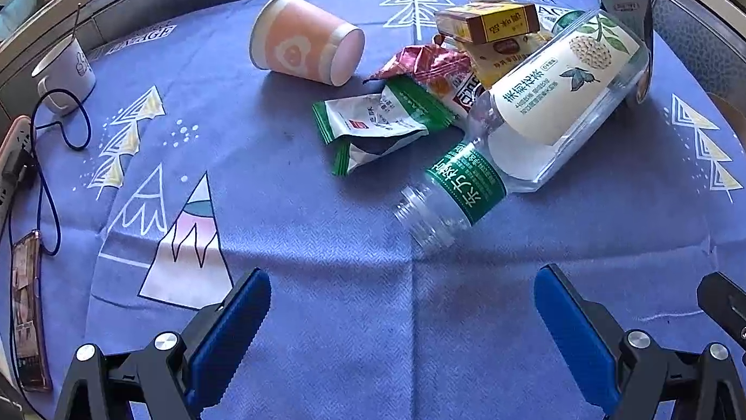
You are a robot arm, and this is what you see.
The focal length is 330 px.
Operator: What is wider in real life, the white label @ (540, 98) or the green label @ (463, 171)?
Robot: the white label
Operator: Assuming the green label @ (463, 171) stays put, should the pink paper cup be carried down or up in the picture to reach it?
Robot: down
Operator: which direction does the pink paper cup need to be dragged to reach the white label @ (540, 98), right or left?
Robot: right
